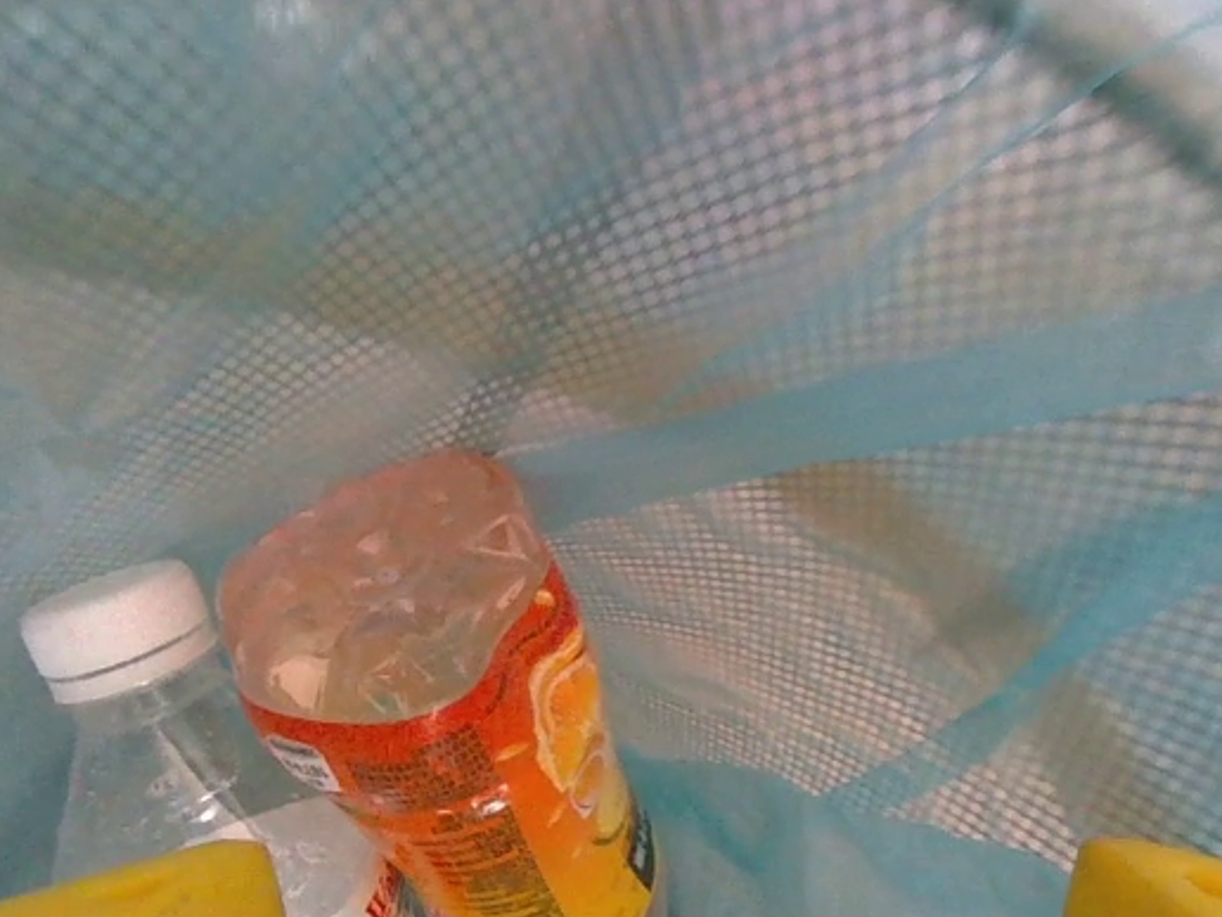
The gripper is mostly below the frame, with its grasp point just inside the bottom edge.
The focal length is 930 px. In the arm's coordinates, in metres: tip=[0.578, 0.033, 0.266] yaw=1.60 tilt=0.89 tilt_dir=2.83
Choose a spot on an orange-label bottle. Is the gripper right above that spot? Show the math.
Orange-label bottle: at (455, 726)
Where the gripper would land: (473, 895)
Error right in the picture: about -0.013 m
Error up in the picture: about 0.025 m
Picture right, in the arm's axes = (cos(yaw), sin(yaw)) = (cos(1.60), sin(1.60)) = (-0.029, 1.000)
Picture up, in the arm's axes = (-sin(yaw), cos(yaw)) = (-1.000, -0.029)
Move = error right * picture right + error up * picture up = -0.013 * (-0.029, 1.000) + 0.025 * (-1.000, -0.029) = (-0.025, -0.014) m
Goal = tip + move = (0.578, 0.033) + (-0.025, -0.014) = (0.553, 0.019) m
Length of the move = sqrt((-0.025)^2 + (-0.014)^2) = 0.029 m
Lined up (within 0.02 m)? 0.029 >= 0.02, so no
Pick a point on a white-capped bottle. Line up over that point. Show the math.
White-capped bottle: at (148, 702)
Where the gripper would land: (473, 895)
Error right in the picture: about -0.065 m
Error up in the picture: about 0.037 m
Picture right, in the arm's axes = (cos(yaw), sin(yaw)) = (cos(1.60), sin(1.60)) = (-0.029, 1.000)
Picture up, in the arm's axes = (-sin(yaw), cos(yaw)) = (-1.000, -0.029)
Move = error right * picture right + error up * picture up = -0.065 * (-0.029, 1.000) + 0.037 * (-1.000, -0.029) = (-0.035, -0.066) m
Goal = tip + move = (0.578, 0.033) + (-0.035, -0.066) = (0.543, -0.033) m
Length of the move = sqrt((-0.035)^2 + (-0.066)^2) = 0.075 m
Lined up before the move (within 0.02 m)? 0.075 >= 0.02, so no
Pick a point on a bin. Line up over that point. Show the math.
Bin: at (917, 276)
Where the gripper would land: (473, 895)
Error right in the picture: about 0.027 m
Error up in the picture: about 0.070 m
Picture right, in the arm's axes = (cos(yaw), sin(yaw)) = (cos(1.60), sin(1.60)) = (-0.029, 1.000)
Picture up, in the arm's axes = (-sin(yaw), cos(yaw)) = (-1.000, -0.029)
Move = error right * picture right + error up * picture up = 0.027 * (-0.029, 1.000) + 0.070 * (-1.000, -0.029) = (-0.071, 0.025) m
Goal = tip + move = (0.578, 0.033) + (-0.071, 0.025) = (0.507, 0.058) m
Length of the move = sqrt((-0.071)^2 + 0.025^2) = 0.075 m
Lined up before the move (within 0.02 m)? 0.075 >= 0.02, so no
